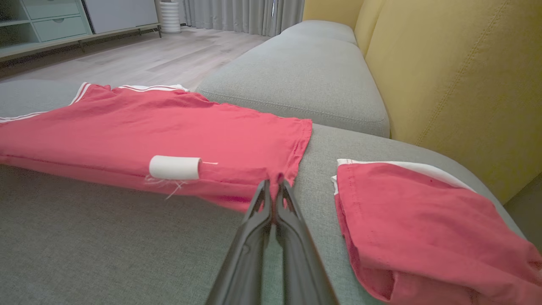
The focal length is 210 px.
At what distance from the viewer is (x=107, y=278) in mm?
153

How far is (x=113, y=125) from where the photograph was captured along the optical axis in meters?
0.278

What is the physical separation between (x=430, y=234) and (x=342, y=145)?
188mm

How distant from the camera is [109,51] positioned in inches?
76.65

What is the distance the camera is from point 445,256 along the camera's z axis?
144 millimetres

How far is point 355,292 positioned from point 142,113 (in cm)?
35.9

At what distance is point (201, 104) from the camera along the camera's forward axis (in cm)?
38.2

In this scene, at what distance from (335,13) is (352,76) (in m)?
1.994

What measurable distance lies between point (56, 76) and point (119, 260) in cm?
205.1

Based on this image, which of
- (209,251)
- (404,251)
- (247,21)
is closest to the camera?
(404,251)

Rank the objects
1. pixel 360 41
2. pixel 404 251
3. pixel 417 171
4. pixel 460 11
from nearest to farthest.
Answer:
pixel 404 251
pixel 417 171
pixel 460 11
pixel 360 41

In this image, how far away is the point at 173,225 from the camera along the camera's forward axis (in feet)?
0.615

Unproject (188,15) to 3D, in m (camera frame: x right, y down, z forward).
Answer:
(-1.347, -2.498, 3.303)

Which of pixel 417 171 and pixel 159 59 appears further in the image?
pixel 159 59

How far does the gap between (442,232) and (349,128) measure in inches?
14.89

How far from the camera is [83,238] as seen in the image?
0.564 ft

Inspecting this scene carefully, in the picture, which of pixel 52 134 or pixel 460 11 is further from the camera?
pixel 460 11

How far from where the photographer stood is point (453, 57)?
37.8 cm

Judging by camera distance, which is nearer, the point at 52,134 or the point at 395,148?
the point at 52,134

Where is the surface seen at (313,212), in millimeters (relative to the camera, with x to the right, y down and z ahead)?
(43, 44, 214)

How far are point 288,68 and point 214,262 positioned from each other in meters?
0.632

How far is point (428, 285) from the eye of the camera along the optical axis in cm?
14.3

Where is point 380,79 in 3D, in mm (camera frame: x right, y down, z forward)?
(416, -346, 790)
